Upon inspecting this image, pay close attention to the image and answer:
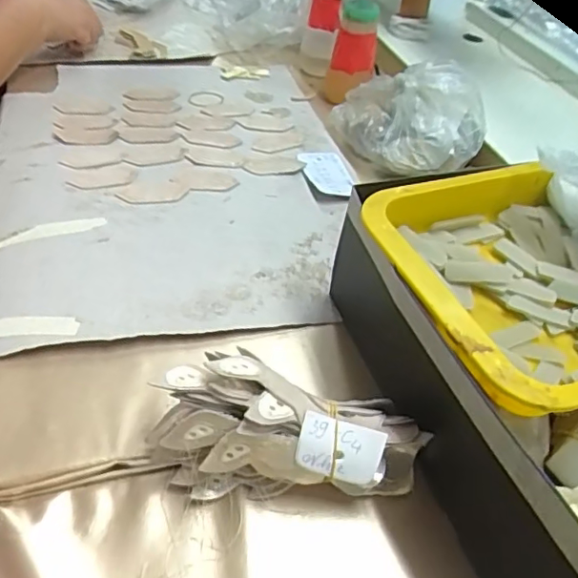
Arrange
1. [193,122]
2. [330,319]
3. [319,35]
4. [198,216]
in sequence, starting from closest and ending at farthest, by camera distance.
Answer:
1. [330,319]
2. [198,216]
3. [193,122]
4. [319,35]

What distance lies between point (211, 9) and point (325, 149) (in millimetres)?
389

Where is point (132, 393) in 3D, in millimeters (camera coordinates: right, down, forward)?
(-111, 74, 410)

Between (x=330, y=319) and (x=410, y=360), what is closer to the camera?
(x=410, y=360)

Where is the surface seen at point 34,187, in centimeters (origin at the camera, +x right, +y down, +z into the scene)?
(-25.3, -10.1, 57.6)

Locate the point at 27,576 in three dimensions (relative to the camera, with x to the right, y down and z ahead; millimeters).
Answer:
(-147, 162, 325)

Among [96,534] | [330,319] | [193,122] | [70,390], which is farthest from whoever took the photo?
[193,122]

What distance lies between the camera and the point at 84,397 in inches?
15.90

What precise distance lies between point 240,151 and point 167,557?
45.0 centimetres

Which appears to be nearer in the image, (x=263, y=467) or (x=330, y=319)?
(x=263, y=467)

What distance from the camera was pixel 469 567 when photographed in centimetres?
35.7

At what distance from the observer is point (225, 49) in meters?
0.814

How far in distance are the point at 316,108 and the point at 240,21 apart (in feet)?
0.640

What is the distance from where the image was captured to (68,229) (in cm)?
52.8

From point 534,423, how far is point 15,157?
0.548 metres

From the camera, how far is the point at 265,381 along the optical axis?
361 mm

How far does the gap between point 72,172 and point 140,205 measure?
3.71 inches

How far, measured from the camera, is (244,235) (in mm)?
553

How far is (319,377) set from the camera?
44.3 centimetres

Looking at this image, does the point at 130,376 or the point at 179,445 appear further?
the point at 130,376

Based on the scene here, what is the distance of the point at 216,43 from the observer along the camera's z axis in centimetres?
83.4

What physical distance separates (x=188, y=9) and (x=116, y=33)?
17.4 centimetres

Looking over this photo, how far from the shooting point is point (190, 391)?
0.352 meters
